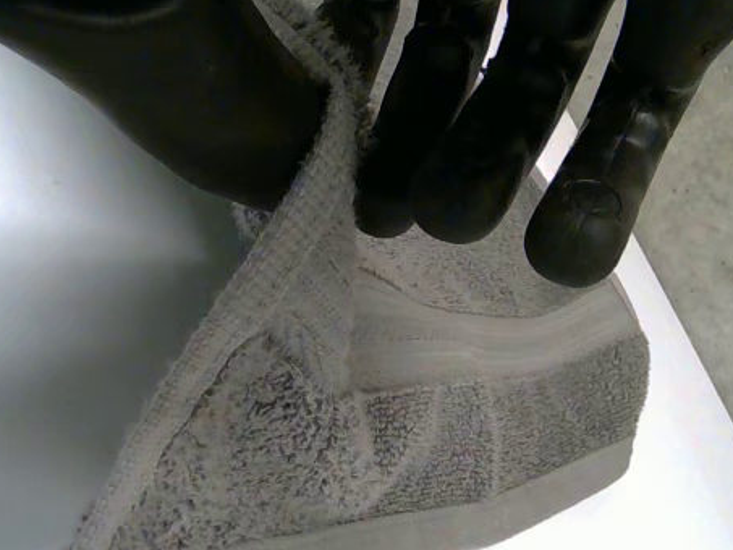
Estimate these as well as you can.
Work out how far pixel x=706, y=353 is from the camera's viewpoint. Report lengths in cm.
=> 63.5 cm
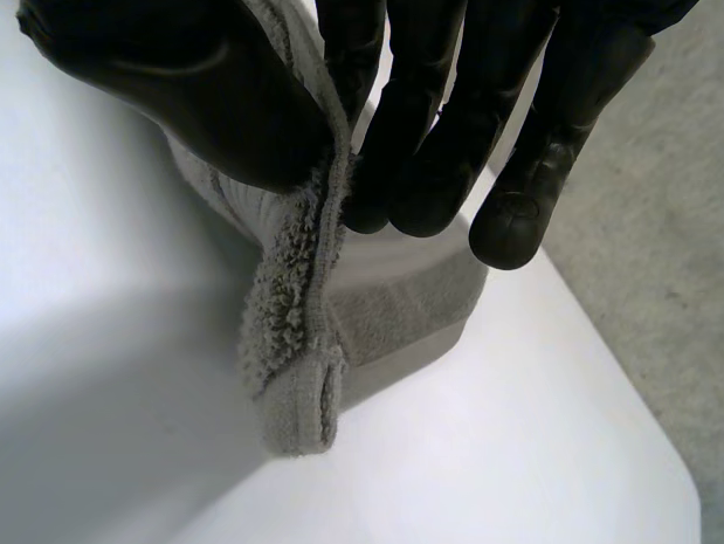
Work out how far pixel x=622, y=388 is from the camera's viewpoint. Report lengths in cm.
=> 60.5 cm
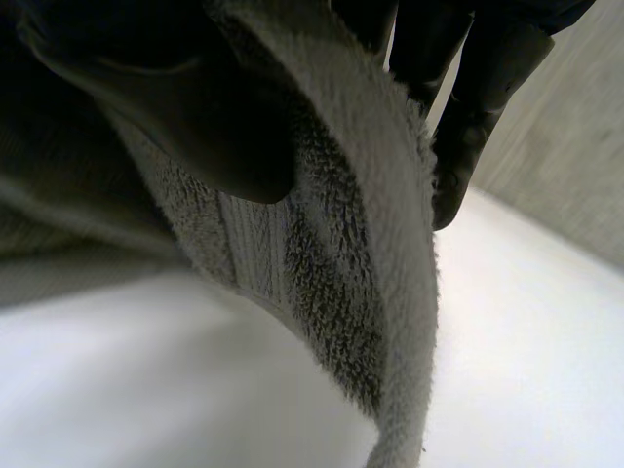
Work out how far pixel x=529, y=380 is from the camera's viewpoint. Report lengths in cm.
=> 23.9 cm
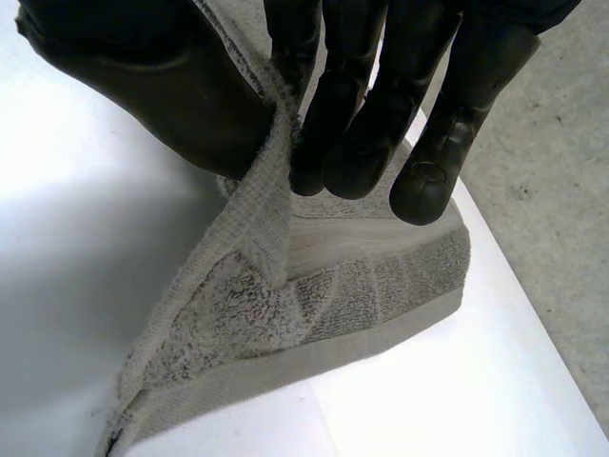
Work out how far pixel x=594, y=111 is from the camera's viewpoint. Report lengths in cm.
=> 54.6 cm
